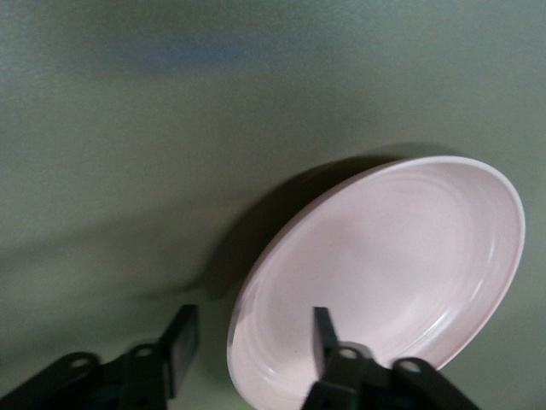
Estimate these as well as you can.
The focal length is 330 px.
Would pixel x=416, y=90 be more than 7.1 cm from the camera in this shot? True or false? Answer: true
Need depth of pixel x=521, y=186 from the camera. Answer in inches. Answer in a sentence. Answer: The camera is separated from pixel x=521, y=186 by 9.1 in.
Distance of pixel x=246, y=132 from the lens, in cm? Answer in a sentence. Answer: The estimated depth of pixel x=246, y=132 from the camera is 14.5 cm.
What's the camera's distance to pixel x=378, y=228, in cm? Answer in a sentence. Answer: Seen from the camera, pixel x=378, y=228 lies at a depth of 19.3 cm.
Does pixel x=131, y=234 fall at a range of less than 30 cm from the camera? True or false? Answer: true
